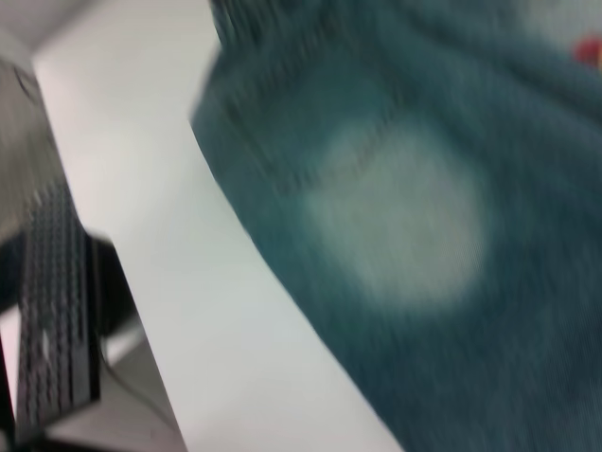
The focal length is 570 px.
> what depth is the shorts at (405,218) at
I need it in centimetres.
35.2
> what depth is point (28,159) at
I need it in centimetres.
241.4
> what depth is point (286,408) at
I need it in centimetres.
33.7
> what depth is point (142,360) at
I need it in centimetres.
72.9
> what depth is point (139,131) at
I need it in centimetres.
56.6
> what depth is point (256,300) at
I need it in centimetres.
38.6
